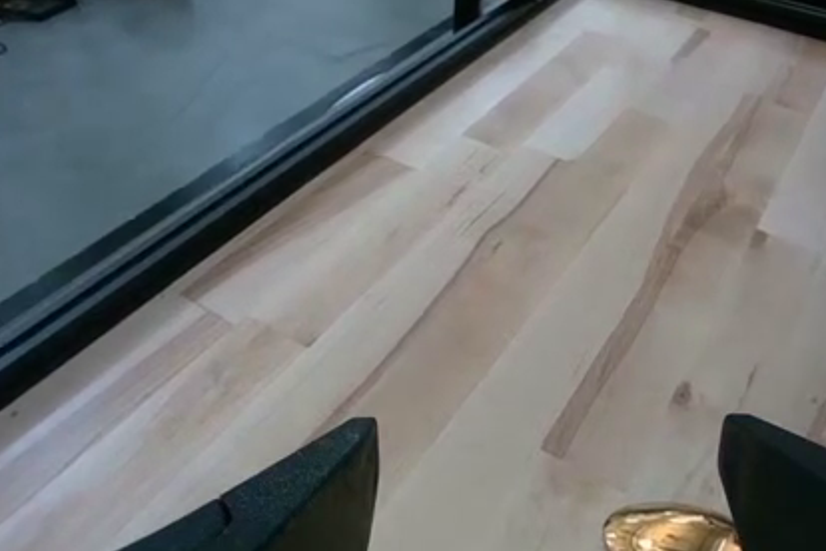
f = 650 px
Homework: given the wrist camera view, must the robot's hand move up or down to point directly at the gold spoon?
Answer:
Down
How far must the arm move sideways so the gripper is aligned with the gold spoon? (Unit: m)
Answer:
Right: 0.065 m
